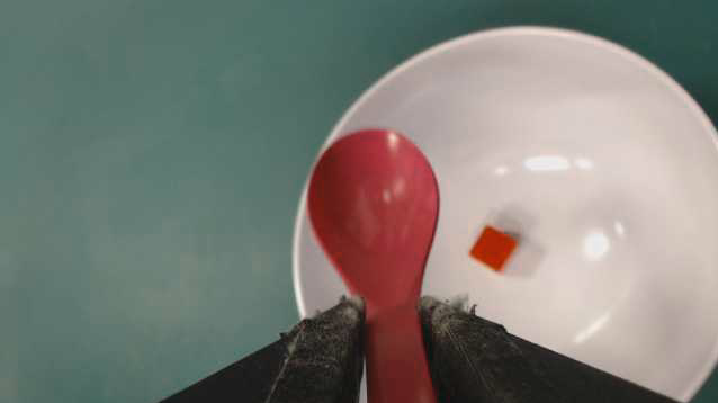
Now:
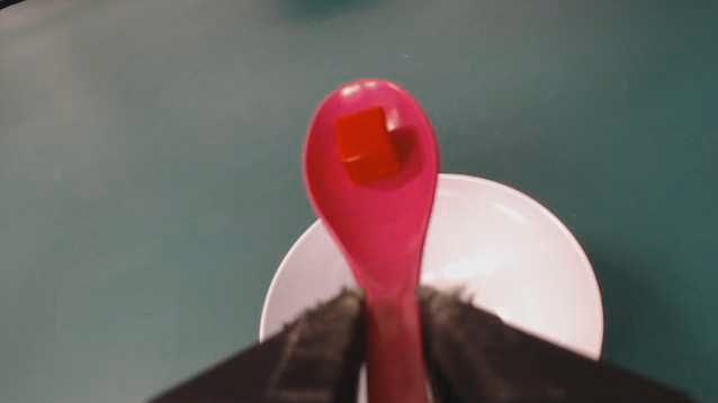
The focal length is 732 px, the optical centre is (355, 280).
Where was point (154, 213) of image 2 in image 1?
[163, 44]
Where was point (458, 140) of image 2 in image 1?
out of view
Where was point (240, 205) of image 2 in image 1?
[263, 26]
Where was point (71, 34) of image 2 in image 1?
out of view
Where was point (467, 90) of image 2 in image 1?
out of view
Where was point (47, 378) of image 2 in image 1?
[85, 260]
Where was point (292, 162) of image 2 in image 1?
out of view
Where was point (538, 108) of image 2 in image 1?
out of view
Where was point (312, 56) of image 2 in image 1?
out of view
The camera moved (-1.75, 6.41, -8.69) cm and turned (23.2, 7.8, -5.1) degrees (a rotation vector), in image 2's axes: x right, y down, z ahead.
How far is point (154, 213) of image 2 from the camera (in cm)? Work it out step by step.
Match in image 1: (163, 44)
Lens distortion: small
With the camera's turn undone = (163, 44) rotated by (-23.2, -7.8, 5.1) degrees = (72, 325)
Parallax in y = 325 - 213 = 112 px
Pixels from centre = 325 - 280 = 45 px
Depth = (focal length * move down - pixels from centre * move ahead) / parallax = (732 * 6.41 - 45 * (-8.69)) / 112 = (4692.12 - (-391.05)) / 112 = 5083.17 / 112 = 45.4 cm
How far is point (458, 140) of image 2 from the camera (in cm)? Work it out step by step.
Match in image 1: out of view, so can't triangulate
Estimated depth ≈ 42.9 cm
